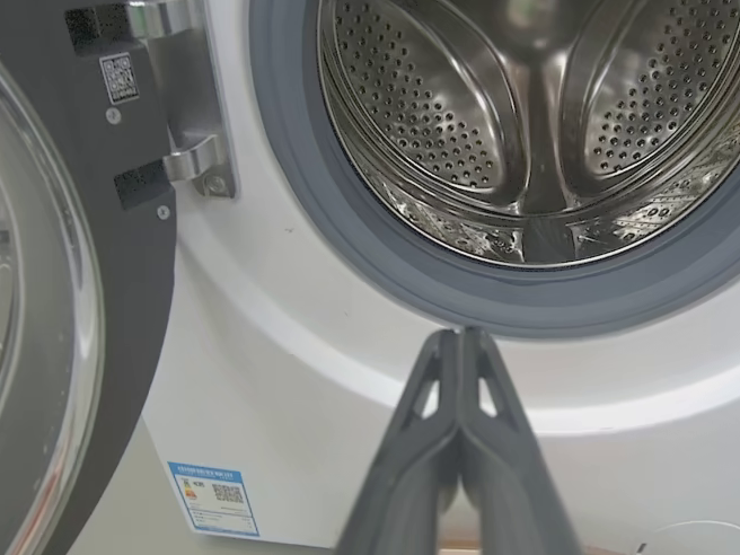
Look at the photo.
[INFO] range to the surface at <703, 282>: 34.0 cm
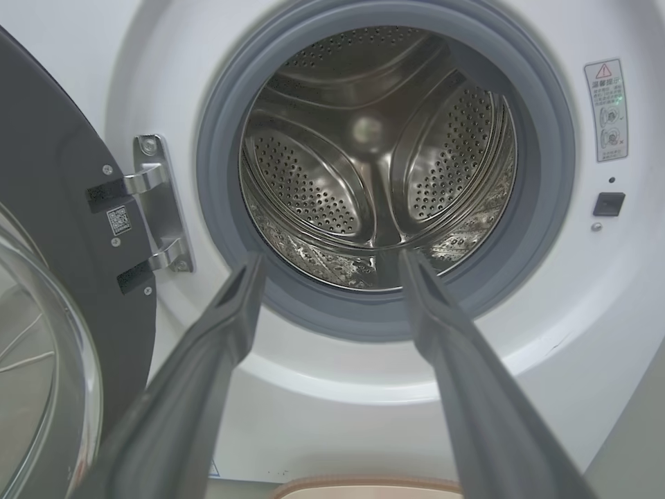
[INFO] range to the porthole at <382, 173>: 69.2 cm
